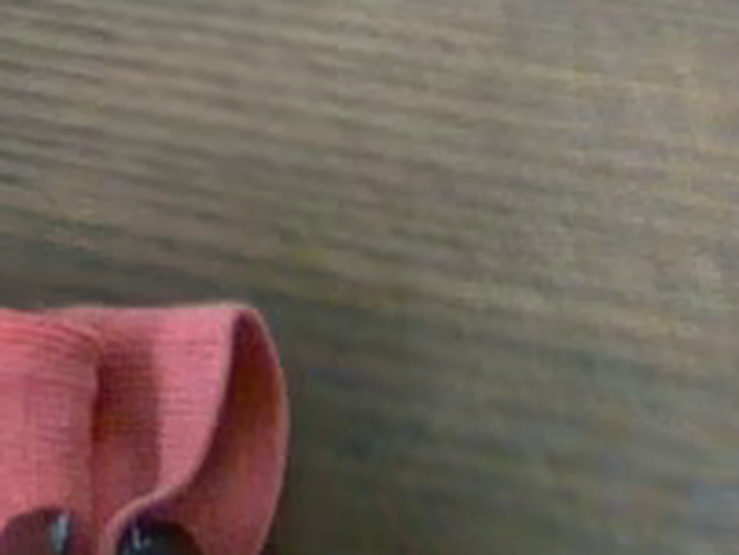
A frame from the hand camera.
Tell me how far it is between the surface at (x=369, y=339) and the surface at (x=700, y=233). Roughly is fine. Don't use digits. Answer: Thirty-four millimetres.
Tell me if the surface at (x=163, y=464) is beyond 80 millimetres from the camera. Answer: Yep.
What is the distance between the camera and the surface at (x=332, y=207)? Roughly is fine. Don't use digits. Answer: One hundred twenty-four millimetres.
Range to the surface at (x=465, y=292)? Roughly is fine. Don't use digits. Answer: One hundred twenty-three millimetres.
